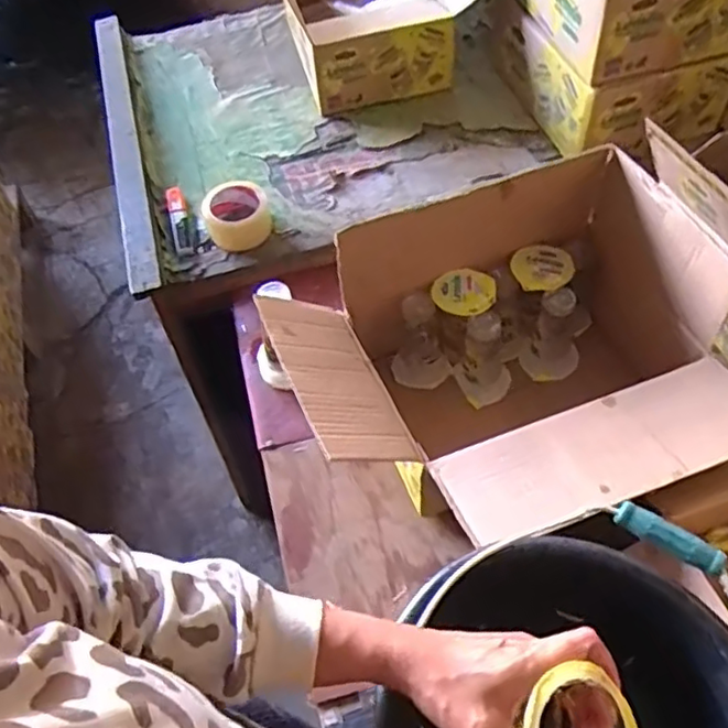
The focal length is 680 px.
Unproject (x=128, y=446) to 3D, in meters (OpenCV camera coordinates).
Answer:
(-0.573, 0.201, 1.637)

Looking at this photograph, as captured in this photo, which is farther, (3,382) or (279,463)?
(3,382)

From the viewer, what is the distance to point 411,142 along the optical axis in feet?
3.66

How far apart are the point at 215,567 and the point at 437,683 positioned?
6.49 inches

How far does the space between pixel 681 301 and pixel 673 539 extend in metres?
0.33

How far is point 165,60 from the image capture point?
1280 millimetres

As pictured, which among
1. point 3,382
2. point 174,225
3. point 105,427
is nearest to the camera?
point 174,225

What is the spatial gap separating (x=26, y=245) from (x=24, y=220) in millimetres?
88

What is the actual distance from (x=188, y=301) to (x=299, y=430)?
27.7cm

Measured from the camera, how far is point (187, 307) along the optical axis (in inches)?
39.02

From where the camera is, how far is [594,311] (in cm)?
94.0

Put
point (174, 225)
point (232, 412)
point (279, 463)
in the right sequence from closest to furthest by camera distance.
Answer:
1. point (279, 463)
2. point (174, 225)
3. point (232, 412)

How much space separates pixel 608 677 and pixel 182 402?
1382mm

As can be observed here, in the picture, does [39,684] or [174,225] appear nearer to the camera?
[39,684]

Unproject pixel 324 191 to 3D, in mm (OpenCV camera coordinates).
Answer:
(-62, -269, 1061)

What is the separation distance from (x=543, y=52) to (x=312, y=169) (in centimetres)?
38.4

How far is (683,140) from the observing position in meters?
1.07

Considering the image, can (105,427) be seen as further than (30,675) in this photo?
Yes

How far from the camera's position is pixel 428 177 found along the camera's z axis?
106.8cm

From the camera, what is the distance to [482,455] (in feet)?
2.22

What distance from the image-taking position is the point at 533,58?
3.446 ft

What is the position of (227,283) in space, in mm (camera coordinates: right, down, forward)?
(-197, -115, 975)

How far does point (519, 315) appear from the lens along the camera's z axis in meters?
0.86
